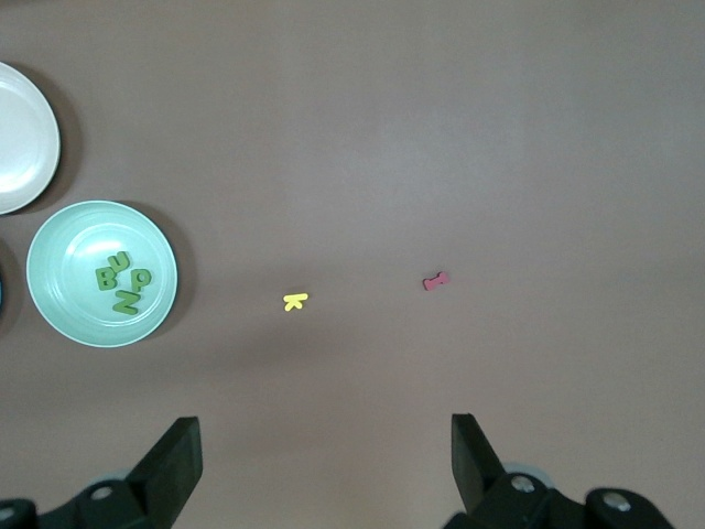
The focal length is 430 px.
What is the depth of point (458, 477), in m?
0.14
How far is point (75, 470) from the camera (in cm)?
62.6
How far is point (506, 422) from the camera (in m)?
0.64
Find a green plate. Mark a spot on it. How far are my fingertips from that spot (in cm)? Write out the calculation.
Where the fingertips would meet: pixel (326, 421), depth ≈ 16.4 cm
Green plate: pixel (101, 263), depth ≈ 58.4 cm
Ahead = object depth − fingertip depth = 58.4 − 16.4 = 42.0 cm
Right of the fingertips ≈ -33.8 cm
Down from the fingertips ≈ -6.3 cm
Straight-line distance = √(ahead² + right² + down²) = √(42.0² + (-33.8)² + (-6.3)²) = 54.3 cm
